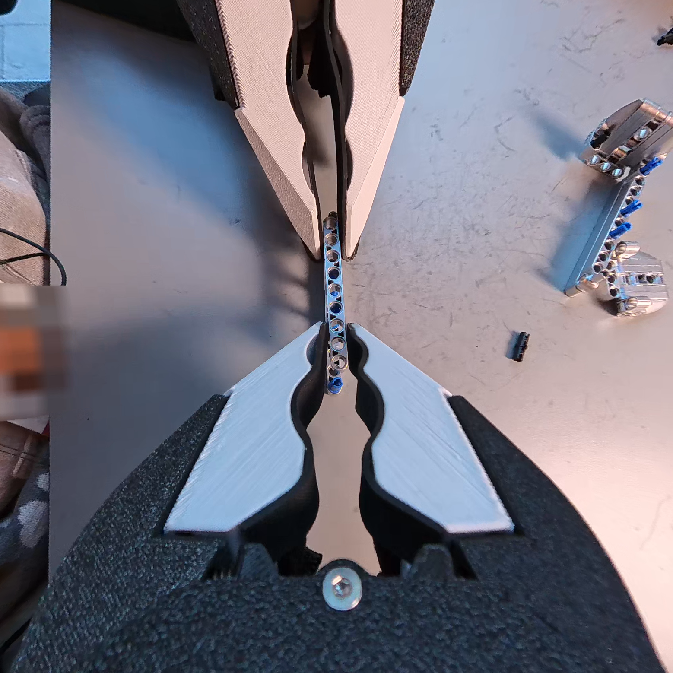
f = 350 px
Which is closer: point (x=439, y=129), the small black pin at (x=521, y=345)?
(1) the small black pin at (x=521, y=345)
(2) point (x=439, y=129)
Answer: (1) the small black pin at (x=521, y=345)
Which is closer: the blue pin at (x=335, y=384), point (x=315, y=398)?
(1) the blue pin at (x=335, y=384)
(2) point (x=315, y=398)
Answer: (2) point (x=315, y=398)
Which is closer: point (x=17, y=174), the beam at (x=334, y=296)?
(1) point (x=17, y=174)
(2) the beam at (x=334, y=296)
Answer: (2) the beam at (x=334, y=296)
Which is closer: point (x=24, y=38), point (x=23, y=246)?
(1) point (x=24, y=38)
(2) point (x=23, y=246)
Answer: (2) point (x=23, y=246)
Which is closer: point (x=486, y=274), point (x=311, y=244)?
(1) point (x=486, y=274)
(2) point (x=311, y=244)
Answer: (2) point (x=311, y=244)
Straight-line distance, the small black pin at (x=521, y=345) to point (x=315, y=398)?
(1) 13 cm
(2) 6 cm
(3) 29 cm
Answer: (1) 13 cm
